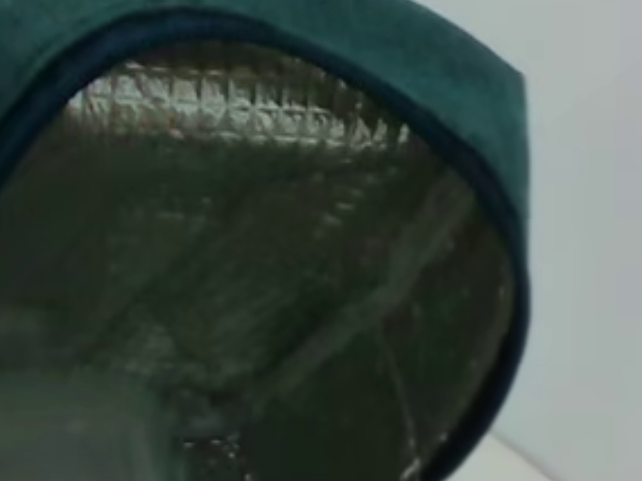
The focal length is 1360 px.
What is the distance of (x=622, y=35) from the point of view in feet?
1.397

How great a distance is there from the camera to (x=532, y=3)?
45.5 cm

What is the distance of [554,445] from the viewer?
0.489m

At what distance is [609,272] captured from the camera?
1.469 feet

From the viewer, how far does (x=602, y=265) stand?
450 millimetres

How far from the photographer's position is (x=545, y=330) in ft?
1.574

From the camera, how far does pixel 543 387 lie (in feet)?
1.597
